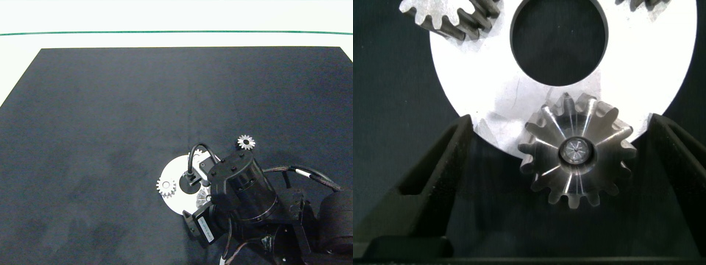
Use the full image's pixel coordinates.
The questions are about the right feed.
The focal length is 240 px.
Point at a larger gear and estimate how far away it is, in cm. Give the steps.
Position in the image: (576, 157)
Opposite edges: (530, 119), (616, 178)
Apparent size = sqrt((616 - 530)^2 + (178 - 119)^2) = 104 px
Physical size: about 4.6 cm
Distance from the camera = focal length * physical size / apparent size = 240 * 4.6 / 104 = 10.6 cm
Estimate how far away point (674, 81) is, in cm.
12.0
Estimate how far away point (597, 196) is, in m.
0.107
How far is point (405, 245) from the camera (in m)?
0.061
